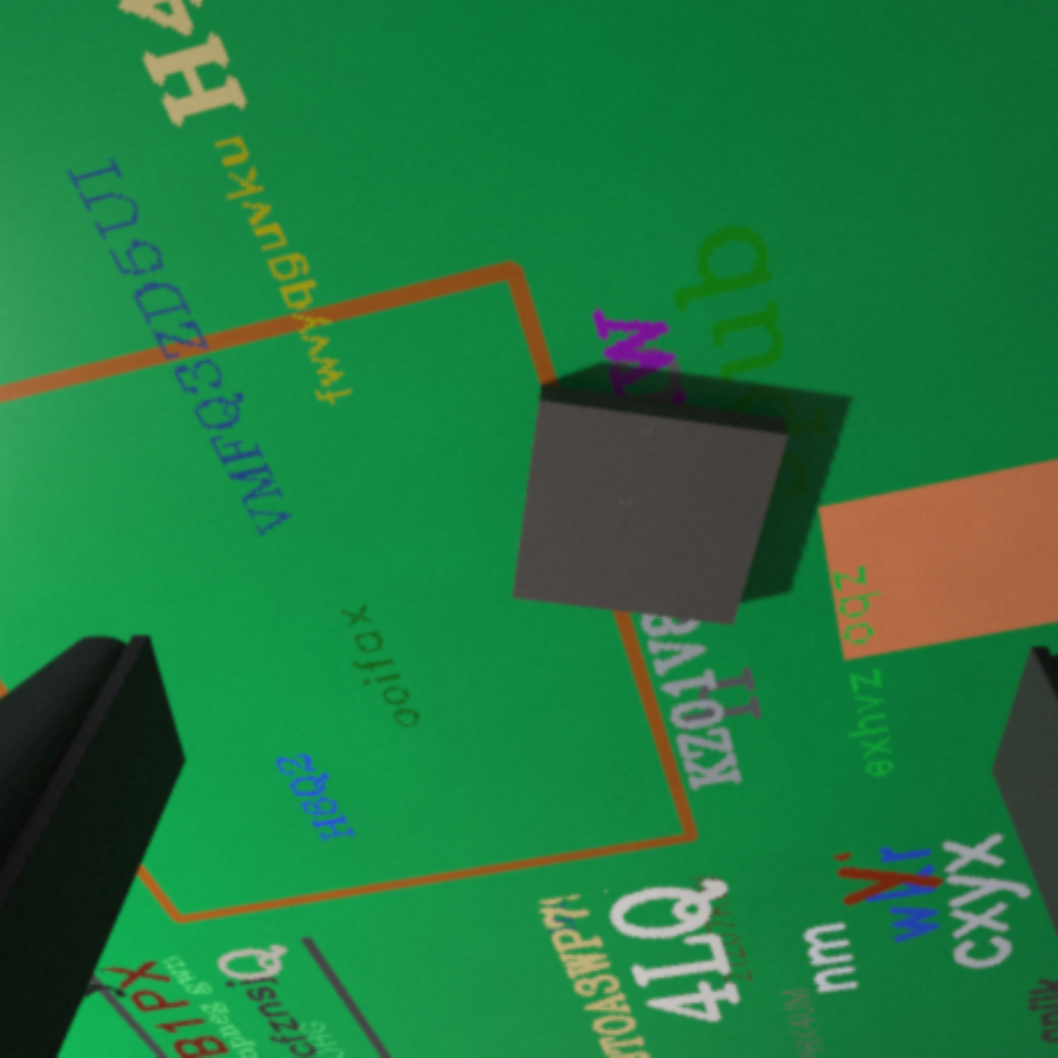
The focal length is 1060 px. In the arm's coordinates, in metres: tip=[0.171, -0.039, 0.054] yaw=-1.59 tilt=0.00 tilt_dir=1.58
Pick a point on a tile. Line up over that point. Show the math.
Tile: pixel (645, 504)
Spot straight below the gripper: (598, 295)
Offset right in the image ≈ 0.010 m
Offset up in the image ≈ -0.041 m
Image right, in the arm's axes = (cos(yaw), sin(yaw)) = (cos(-1.59), sin(-1.59)) = (-0.019, -1.000)
Image up, in the arm's axes = (-sin(yaw), cos(yaw)) = (1.000, -0.019)
Move = offset right × image right + offset up × image up = 0.010 × (-0.019, -1.000) + (-0.041) × (1.000, -0.019) = (-0.041, -0.009) m
New position = tip + move = (0.171, -0.039) + (-0.041, -0.009) = (0.130, -0.048) m
Length of the move = √((-0.041)² + (-0.009)²) = 0.042 m
Already lined up (within 0.02 m)? 0.042 ≥ 0.02, so no
